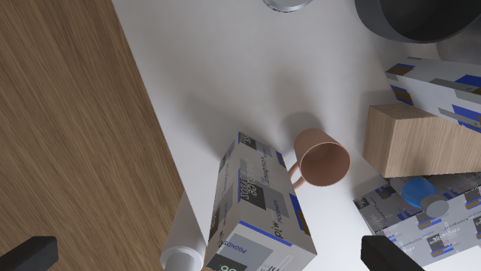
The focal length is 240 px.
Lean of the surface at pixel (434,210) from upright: 90°
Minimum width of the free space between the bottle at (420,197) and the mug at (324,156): 3.9 inches
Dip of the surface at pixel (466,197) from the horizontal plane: 0°
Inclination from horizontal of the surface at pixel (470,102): 90°
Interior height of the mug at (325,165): 2.6 inches
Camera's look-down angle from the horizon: 67°
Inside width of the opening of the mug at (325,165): 2.8 inches
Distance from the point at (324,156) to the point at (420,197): 5.6 inches
